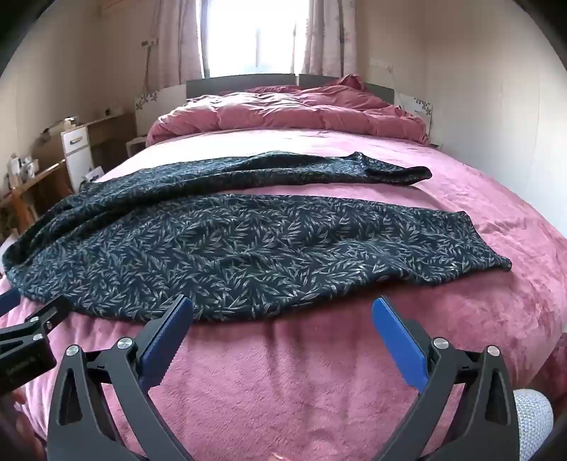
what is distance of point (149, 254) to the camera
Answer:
around 21.6 cm
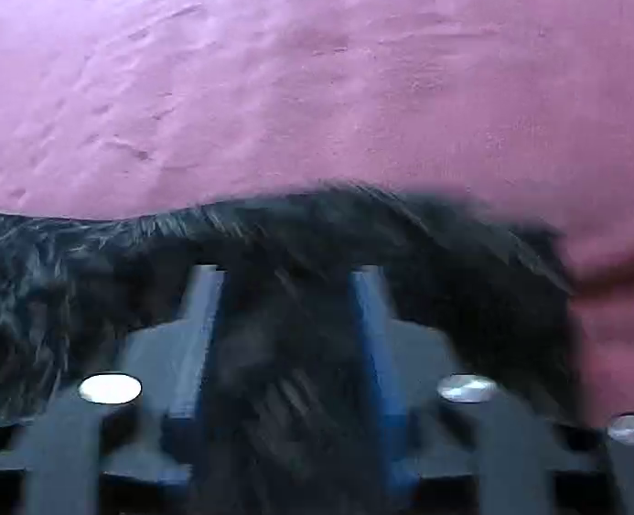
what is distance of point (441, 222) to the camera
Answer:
around 16.2 cm
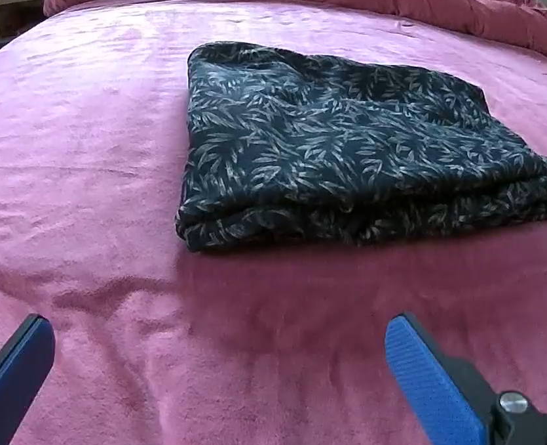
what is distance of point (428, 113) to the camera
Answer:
around 32.0 cm
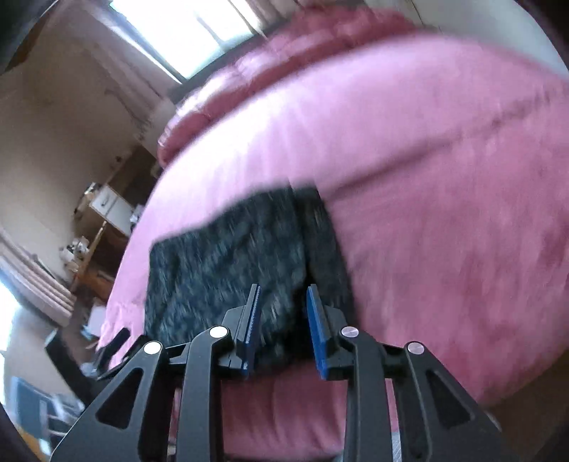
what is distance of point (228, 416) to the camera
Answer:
around 15.3 cm
